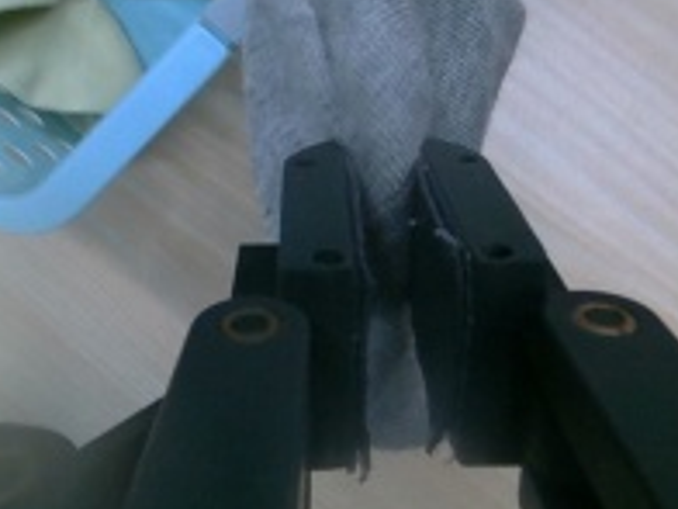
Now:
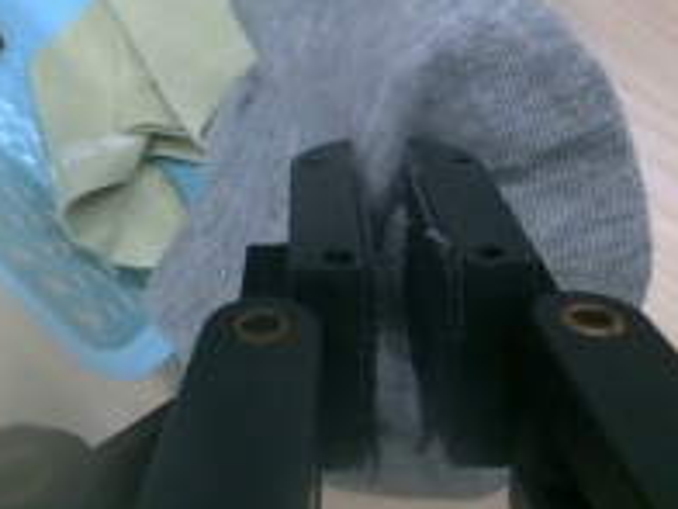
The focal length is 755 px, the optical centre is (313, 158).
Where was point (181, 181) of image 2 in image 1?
[124, 13]
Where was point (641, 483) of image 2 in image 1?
on the gripper
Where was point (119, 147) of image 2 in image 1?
out of view
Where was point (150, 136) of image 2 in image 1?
out of view
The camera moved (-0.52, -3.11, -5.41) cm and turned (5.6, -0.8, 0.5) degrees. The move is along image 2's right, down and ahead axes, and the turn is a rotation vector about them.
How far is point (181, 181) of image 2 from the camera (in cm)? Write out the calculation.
In image 1: (124, 13)
Lens distortion: small
Corrected for the turn = (124, 13) rotated by (-5.6, 0.8, -0.5) degrees = (137, 90)
Parallax in y = 90 - 181 = -91 px
Pixels from centre = 90 - 158 = -68 px
Depth = (focal length * move down - pixels from centre * move ahead) / parallax = (755 * (-3.11) - (-68) * (-5.41)) / (-91) = (-2348.05 - 367.88) / (-91) = -2715.93 / (-91) = 29.8 cm
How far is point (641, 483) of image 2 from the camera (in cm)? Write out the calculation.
In image 1: it moves with the camera, so can't triangulate
Estimated depth: about 5.0 cm
